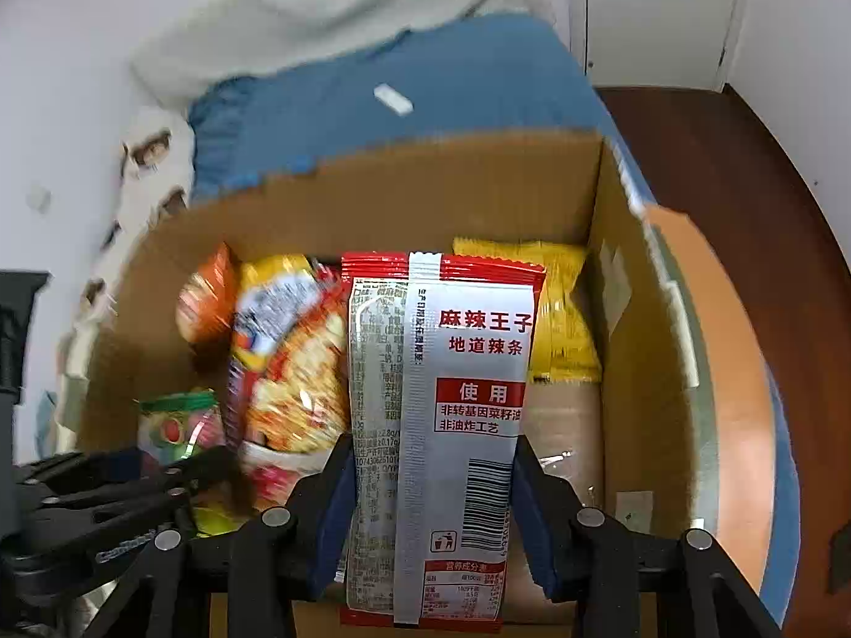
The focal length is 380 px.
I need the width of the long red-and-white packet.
0.046 m.

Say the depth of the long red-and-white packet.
0.100 m.

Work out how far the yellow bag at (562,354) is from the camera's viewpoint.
0.195 m.

